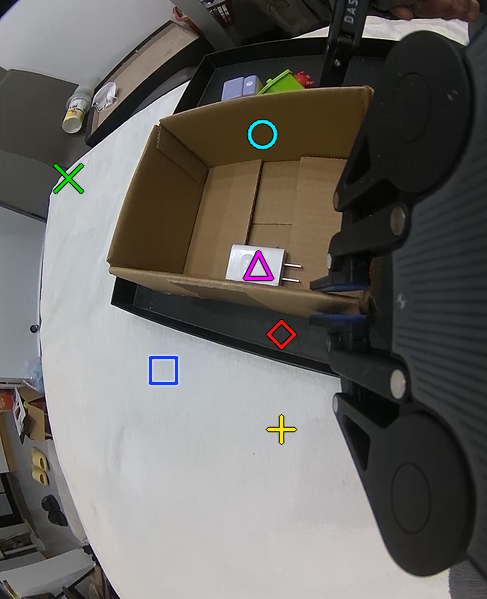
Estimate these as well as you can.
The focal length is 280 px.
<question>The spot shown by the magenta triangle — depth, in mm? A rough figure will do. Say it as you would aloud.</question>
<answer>Two hundred nineteen millimetres</answer>
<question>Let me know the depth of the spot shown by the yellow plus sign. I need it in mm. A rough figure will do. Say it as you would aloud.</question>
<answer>Two hundred twenty-one millimetres</answer>
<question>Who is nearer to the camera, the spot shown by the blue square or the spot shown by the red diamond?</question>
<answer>The spot shown by the red diamond</answer>
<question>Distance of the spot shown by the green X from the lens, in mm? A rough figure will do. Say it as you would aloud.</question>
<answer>Four hundred fifty-eight millimetres</answer>
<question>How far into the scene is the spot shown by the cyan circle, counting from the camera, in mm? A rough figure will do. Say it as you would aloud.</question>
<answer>Two hundred five millimetres</answer>
